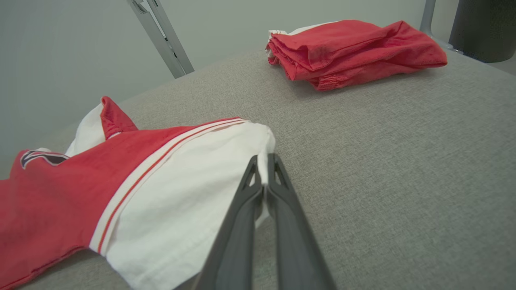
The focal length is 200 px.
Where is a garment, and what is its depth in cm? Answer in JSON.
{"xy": [343, 53], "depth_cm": 19.3}
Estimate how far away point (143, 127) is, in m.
0.269
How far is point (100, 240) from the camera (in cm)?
13.2
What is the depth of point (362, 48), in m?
0.198
